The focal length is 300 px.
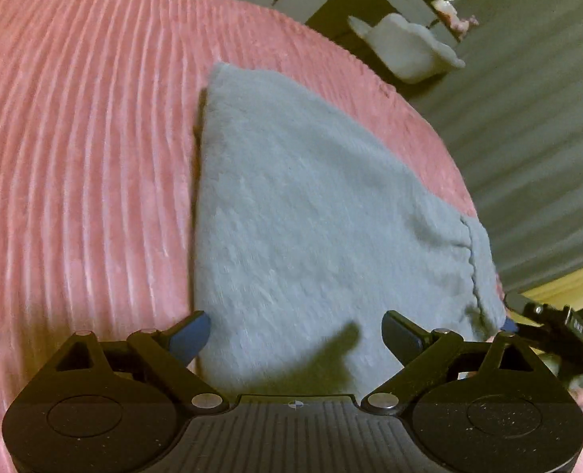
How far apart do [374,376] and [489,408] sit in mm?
137

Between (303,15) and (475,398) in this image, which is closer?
(475,398)

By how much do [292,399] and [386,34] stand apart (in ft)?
4.619

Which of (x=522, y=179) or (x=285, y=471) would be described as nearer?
(x=285, y=471)

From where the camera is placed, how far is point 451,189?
1.958 ft

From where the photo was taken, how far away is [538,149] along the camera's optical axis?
36.91 inches

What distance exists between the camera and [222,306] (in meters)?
0.140

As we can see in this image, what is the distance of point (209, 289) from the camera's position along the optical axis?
0.465ft

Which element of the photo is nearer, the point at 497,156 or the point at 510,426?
the point at 510,426

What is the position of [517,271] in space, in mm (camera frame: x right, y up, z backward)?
(997, -148, -1023)

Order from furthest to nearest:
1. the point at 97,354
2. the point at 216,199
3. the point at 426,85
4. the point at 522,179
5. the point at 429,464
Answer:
the point at 426,85 > the point at 522,179 > the point at 216,199 > the point at 97,354 > the point at 429,464

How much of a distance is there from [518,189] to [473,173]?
23.9 cm

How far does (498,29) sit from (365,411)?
186.5 centimetres

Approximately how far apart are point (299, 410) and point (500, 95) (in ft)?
5.257

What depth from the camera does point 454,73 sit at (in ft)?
4.072

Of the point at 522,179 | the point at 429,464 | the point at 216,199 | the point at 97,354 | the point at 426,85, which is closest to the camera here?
the point at 429,464

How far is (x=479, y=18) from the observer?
107.4cm

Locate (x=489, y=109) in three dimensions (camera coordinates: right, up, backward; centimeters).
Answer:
(95.8, 62.9, -111.0)

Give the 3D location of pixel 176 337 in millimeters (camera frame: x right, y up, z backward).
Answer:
(-45, -39, -104)

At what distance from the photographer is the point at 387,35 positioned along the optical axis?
1.035 m

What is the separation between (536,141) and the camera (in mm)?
943

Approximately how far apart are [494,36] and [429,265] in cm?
164.5

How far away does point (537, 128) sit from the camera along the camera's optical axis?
3.052 ft
